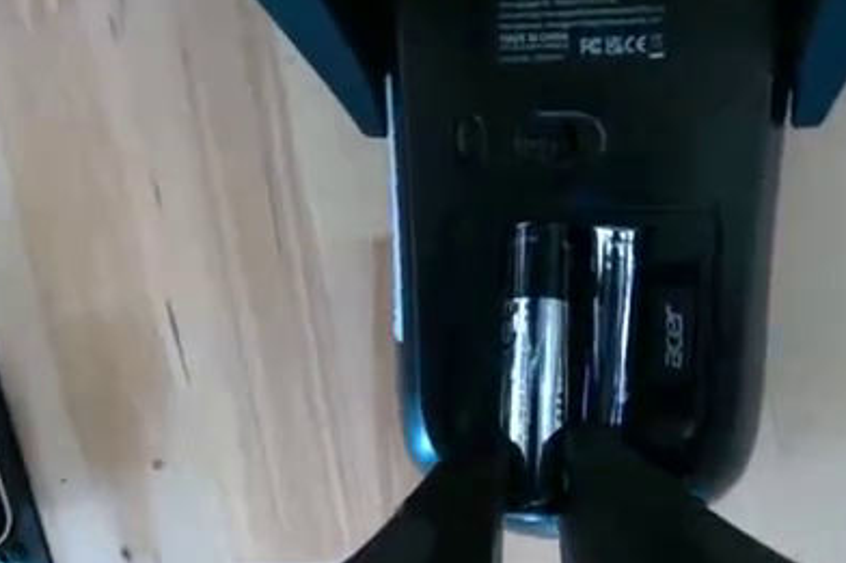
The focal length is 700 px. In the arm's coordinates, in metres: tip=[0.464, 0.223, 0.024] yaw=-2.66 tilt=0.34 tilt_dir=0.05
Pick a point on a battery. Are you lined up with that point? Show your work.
Battery: pixel (525, 365)
Where the gripper would land: (574, 392)
Gap right in the image ≈ 0.001 m
Gap up in the image ≈ 0.017 m
Image right, in the arm's axes = (cos(yaw), sin(yaw)) = (cos(-2.66), sin(-2.66)) = (-0.886, -0.463)
Image up, in the arm's axes = (-sin(yaw), cos(yaw)) = (0.463, -0.886)
Move = gap right × image right + gap up × image up = 0.001 × (-0.886, -0.463) + 0.017 × (0.463, -0.886) = (0.007, -0.016) m
New position = tip + move = (0.464, 0.223) + (0.007, -0.016) = (0.471, 0.207) m
Distance to move = √(0.007² + (-0.016)²) = 0.017 m
Lined up (within 0.02 m)? 0.017 < 0.02, so yes
